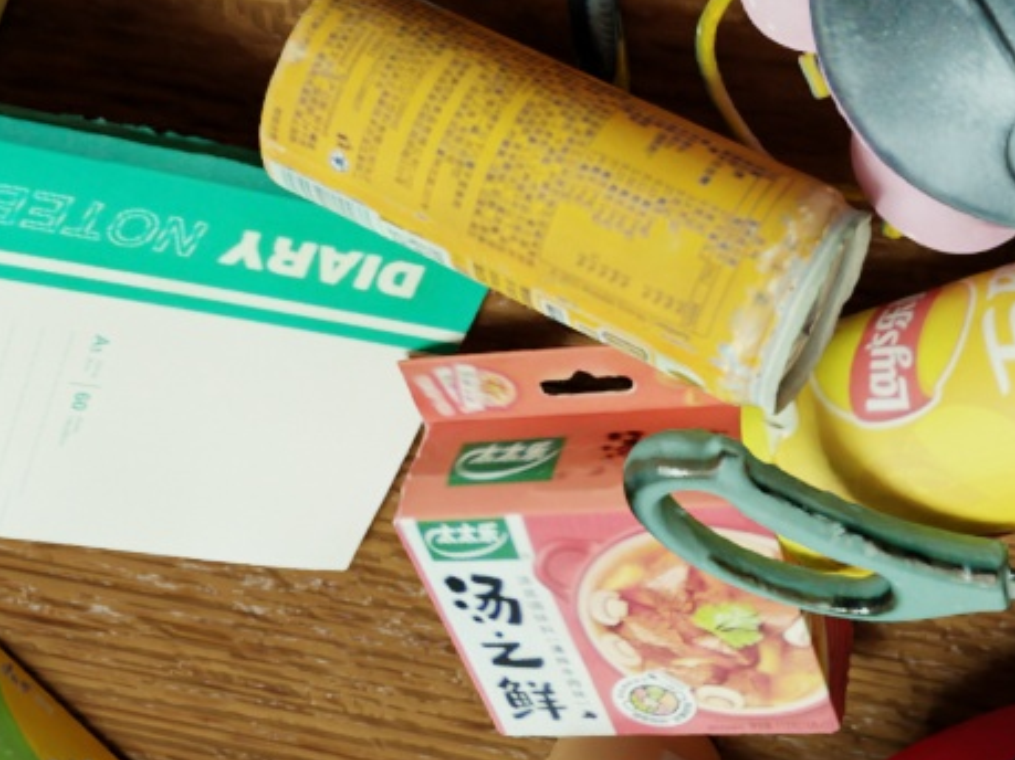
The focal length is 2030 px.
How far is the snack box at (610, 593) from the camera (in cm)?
59.8
